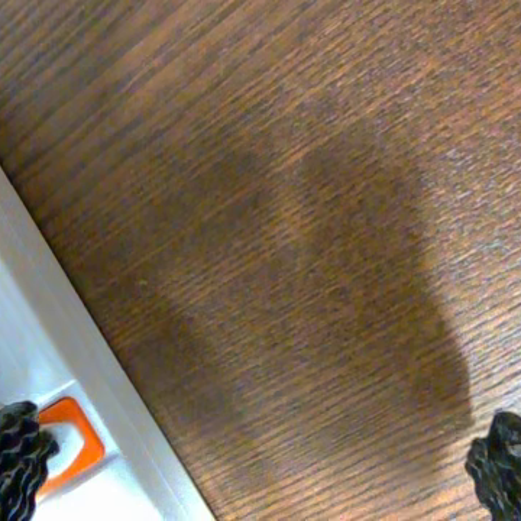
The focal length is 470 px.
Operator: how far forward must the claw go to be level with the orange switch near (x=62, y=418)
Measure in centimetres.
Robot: 0.5
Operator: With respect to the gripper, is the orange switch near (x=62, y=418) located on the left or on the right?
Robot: left
